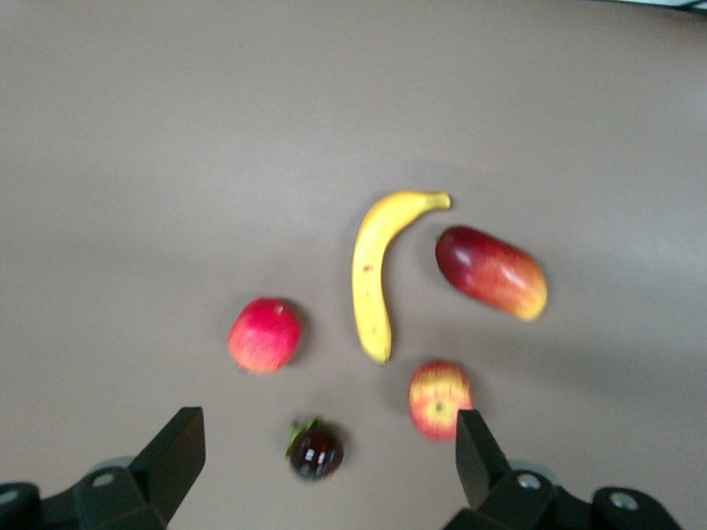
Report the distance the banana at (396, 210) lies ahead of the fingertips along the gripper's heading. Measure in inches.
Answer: 11.1 inches.
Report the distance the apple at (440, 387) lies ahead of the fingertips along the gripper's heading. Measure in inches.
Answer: 9.8 inches.
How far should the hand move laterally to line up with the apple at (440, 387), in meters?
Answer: Right 0.091 meters.
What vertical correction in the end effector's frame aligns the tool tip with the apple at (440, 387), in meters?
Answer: Down 0.074 meters.
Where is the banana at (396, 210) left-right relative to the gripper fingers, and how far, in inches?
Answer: Right 1.9 inches.
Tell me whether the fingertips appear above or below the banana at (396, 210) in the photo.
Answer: Below.
